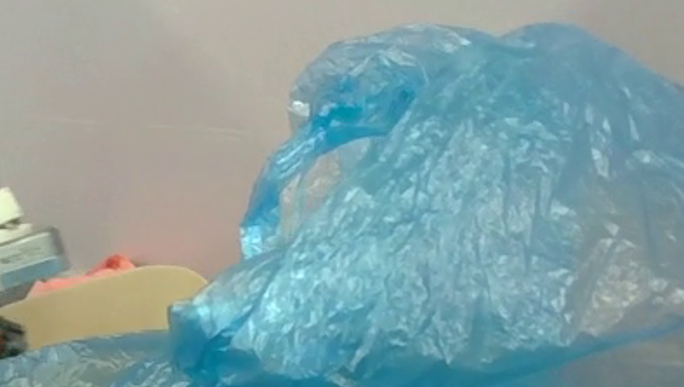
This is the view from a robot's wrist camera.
Camera distance of the spot at pixel (x=552, y=0)? 67.9 cm.
Camera distance of the bag at (x=544, y=247)? 9.1 cm.
Checking: how far is the spot at pixel (x=525, y=143) from my camera right now? 10.1 cm.
Given the spot at pixel (x=290, y=278) and the spot at pixel (x=499, y=92), return the one closer to the camera. The spot at pixel (x=290, y=278).
How far is the spot at pixel (x=495, y=183) from where the picture was taken? 9.6 cm.
In three-dimensional space, how far apart are the bag at (x=544, y=247) and the spot at pixel (x=495, y=183)? 1.1 cm.
Checking: how far is the spot at pixel (x=401, y=334) from my camera right now? 8.2 cm.
How far away from the viewer does the spot at pixel (x=514, y=160) sit? 9.9 cm.
